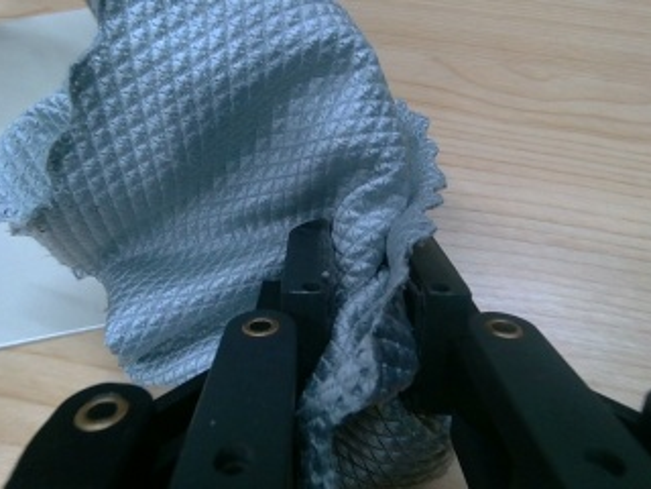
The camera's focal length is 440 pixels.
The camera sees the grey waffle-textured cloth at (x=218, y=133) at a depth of 80 mm.
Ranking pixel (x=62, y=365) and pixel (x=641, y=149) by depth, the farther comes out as pixel (x=641, y=149).
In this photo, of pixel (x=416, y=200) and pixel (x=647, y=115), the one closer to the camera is pixel (x=416, y=200).
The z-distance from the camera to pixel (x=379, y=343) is 77 mm.
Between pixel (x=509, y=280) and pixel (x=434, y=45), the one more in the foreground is pixel (x=509, y=280).
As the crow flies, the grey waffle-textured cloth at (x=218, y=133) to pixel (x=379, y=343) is 47 mm.
